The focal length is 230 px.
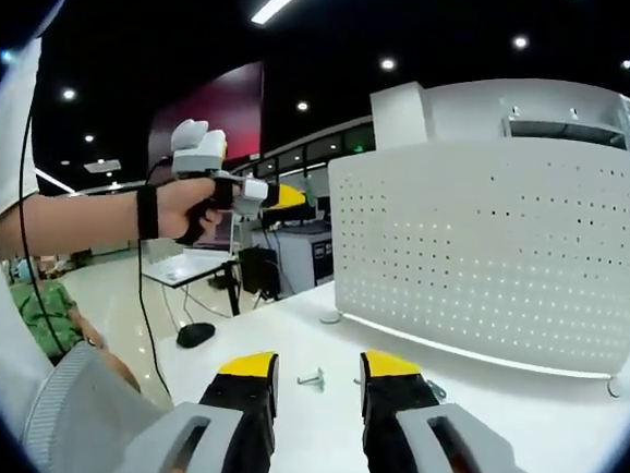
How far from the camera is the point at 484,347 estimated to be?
28.6cm

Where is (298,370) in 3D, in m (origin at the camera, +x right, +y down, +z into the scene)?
(-0.030, 0.229, 0.348)

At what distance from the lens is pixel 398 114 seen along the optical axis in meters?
2.43

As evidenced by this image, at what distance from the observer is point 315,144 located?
452.1 centimetres

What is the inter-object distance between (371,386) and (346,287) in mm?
461

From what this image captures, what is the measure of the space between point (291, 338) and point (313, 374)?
5.13 inches

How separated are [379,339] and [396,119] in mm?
2772

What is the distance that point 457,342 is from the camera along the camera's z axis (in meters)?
0.33

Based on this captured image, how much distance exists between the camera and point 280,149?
513.0cm

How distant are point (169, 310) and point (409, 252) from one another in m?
2.70

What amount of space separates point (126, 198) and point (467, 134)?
295.0cm

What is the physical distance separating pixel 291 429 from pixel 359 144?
4111mm

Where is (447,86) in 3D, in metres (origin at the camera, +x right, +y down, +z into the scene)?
(1.642, -1.911, 2.081)

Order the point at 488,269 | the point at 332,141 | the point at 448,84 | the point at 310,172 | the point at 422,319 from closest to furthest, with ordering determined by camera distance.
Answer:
the point at 488,269 → the point at 422,319 → the point at 448,84 → the point at 332,141 → the point at 310,172

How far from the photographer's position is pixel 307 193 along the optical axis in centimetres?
33.0

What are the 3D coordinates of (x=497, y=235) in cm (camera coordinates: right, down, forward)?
(27.5, -0.4, 26.8)

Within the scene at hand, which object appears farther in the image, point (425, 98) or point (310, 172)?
point (310, 172)

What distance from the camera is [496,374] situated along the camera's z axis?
0.24 meters

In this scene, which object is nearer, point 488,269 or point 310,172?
point 488,269

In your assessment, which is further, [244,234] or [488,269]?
[244,234]

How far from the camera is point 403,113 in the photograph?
2.38 metres

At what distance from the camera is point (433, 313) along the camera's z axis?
14.38 inches

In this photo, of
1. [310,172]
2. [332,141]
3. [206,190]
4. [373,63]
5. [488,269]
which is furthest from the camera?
[310,172]
